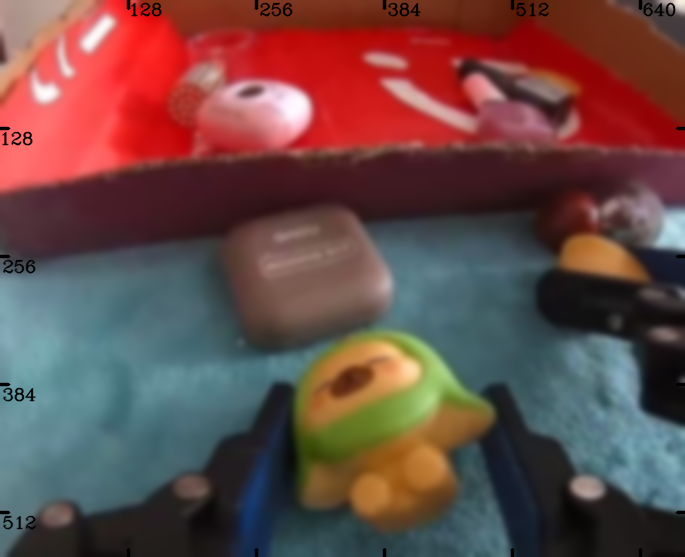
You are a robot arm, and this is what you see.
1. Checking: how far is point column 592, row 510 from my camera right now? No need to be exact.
About 0.06m
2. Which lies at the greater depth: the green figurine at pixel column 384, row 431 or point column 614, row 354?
Point column 614, row 354
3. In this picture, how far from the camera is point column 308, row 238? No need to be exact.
About 0.15m
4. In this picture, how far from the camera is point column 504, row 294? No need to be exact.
About 0.16m
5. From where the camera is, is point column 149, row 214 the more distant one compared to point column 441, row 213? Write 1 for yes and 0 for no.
0
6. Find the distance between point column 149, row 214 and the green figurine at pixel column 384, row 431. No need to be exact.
About 0.11m
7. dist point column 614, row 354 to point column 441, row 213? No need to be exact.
About 0.09m
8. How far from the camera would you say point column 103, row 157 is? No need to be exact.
About 0.19m
